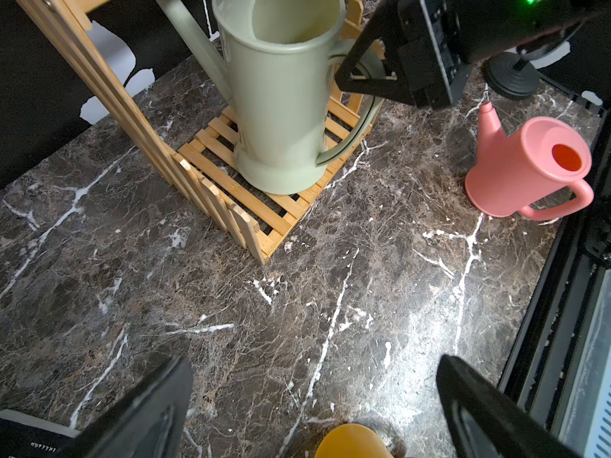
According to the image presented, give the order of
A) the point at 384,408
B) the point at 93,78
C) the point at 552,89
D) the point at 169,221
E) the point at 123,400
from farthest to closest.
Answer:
the point at 552,89
the point at 169,221
the point at 384,408
the point at 93,78
the point at 123,400

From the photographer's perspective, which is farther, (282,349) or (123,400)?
(282,349)

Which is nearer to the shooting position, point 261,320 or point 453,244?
point 261,320

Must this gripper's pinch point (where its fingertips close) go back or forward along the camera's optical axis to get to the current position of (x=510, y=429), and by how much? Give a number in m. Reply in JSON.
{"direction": "back", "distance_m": 0.034}

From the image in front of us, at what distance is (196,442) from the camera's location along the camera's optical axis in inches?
12.13

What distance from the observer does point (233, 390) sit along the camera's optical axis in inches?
12.84

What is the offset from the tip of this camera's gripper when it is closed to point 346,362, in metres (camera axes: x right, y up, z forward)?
(0.052, -0.118, 0.246)

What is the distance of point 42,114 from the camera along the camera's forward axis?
0.380 metres

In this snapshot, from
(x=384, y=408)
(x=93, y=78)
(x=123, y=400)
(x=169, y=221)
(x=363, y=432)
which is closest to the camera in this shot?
(x=123, y=400)

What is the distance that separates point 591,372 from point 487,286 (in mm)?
164

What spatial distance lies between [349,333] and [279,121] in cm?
26.9

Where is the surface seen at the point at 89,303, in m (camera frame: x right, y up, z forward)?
(-0.283, -0.091, 0.347)

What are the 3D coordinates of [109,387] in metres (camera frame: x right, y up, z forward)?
(-0.235, -0.178, 0.320)

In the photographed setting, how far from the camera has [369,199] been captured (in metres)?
0.419

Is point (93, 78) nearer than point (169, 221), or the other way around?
point (93, 78)

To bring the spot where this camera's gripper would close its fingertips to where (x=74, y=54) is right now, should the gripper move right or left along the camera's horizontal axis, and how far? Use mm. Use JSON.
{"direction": "left", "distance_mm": 173}

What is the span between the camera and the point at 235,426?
31.5 centimetres

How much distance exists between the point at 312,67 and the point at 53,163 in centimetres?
44.1

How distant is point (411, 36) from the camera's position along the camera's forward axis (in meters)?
0.138

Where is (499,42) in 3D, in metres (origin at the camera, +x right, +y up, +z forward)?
(0.105, 0.094, 0.133)

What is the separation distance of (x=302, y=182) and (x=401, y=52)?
8.84 inches

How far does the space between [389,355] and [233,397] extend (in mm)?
206

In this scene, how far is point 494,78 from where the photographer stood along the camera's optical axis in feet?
1.655

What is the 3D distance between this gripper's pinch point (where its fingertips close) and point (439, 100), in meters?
0.157

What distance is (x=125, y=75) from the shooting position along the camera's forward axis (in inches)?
17.21

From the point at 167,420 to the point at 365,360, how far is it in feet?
1.009

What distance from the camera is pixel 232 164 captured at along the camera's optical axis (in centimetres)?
41.1
